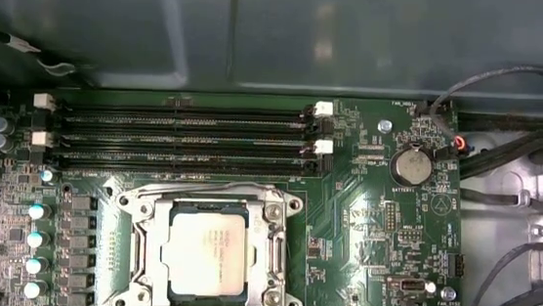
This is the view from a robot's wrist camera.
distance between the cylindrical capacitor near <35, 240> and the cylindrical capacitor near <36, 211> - 15 millimetres
